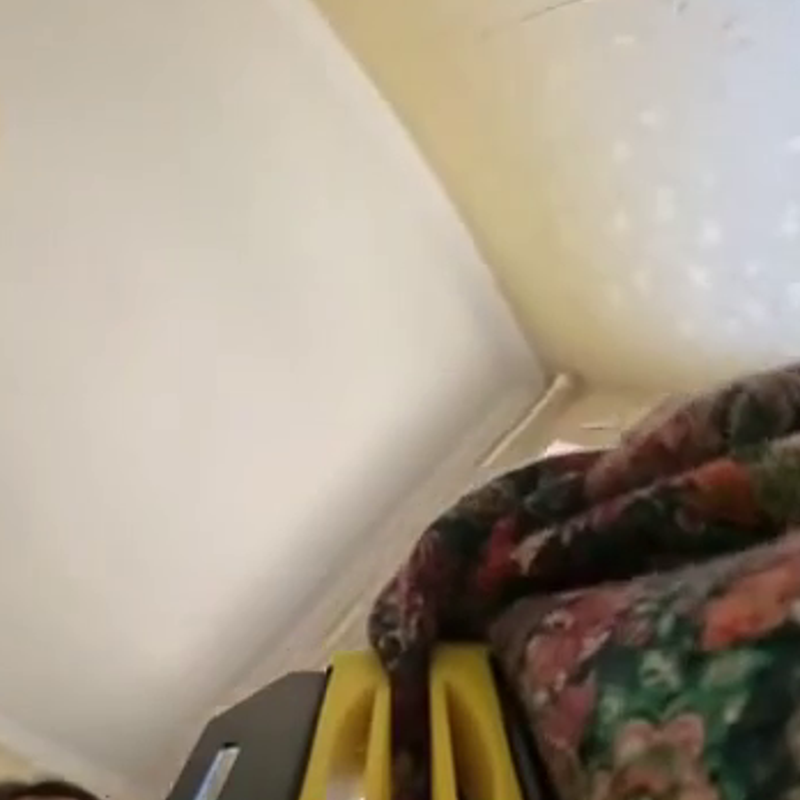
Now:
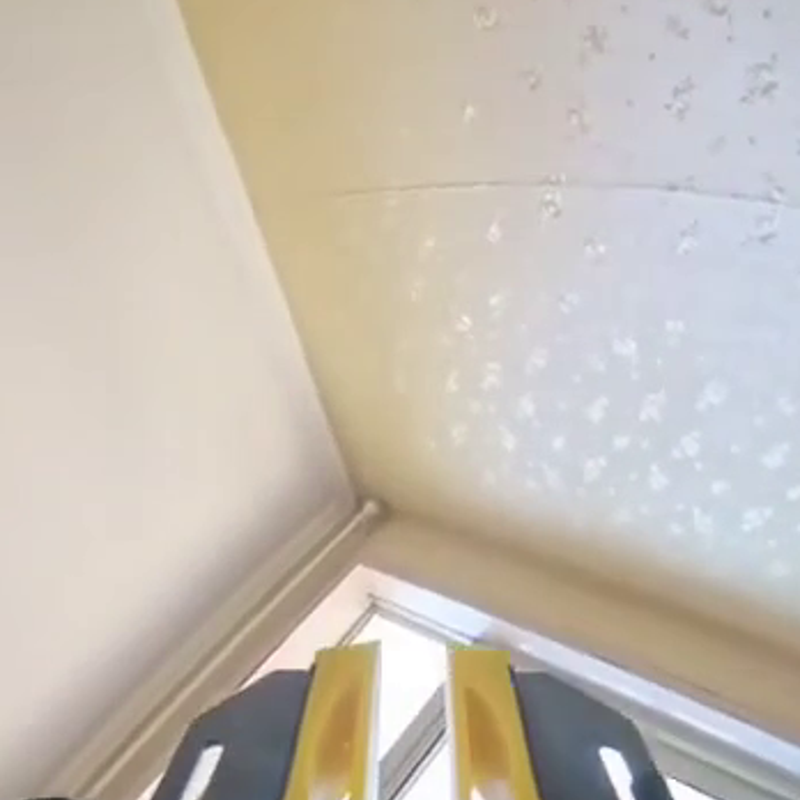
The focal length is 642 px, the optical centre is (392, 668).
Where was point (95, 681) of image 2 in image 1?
[289, 586]
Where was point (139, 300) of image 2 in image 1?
[275, 192]
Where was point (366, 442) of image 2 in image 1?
[545, 309]
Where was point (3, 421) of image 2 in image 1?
[157, 332]
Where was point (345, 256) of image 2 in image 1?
[481, 108]
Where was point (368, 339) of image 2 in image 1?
[526, 192]
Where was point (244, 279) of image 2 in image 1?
[383, 156]
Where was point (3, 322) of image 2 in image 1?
[139, 236]
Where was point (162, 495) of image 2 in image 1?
[335, 387]
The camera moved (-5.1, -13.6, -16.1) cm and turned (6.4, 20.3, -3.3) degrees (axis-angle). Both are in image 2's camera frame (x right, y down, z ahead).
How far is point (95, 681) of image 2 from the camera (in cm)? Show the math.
In image 1: (289, 586)
Lens distortion: too large to triangulate
Depth by eye ≈ 214.2 cm
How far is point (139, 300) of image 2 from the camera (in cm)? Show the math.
In image 1: (275, 192)
Lens distortion: too large to triangulate
Depth by eye ≈ 163.1 cm
